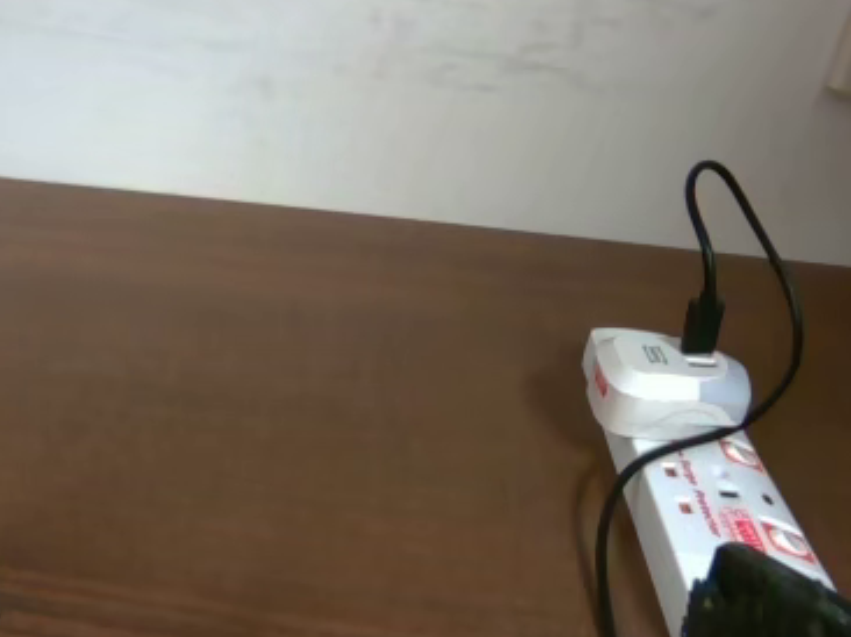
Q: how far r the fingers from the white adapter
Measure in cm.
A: 29.1
